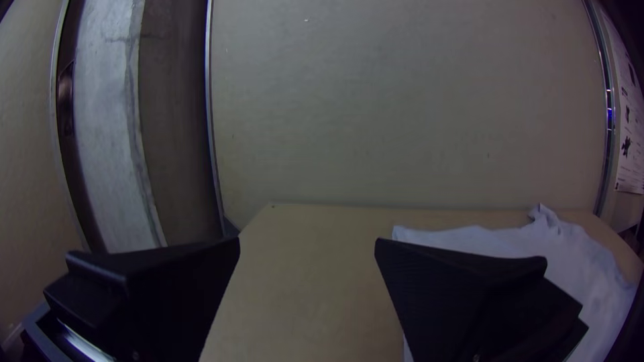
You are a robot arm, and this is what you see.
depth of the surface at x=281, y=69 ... 20.2 inches
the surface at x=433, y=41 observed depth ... 16.3 inches
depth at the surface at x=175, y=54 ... 18.1 inches
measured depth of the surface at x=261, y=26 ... 19.0 inches
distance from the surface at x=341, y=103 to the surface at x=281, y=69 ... 6.6 inches
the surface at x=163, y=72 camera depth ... 17.2 inches
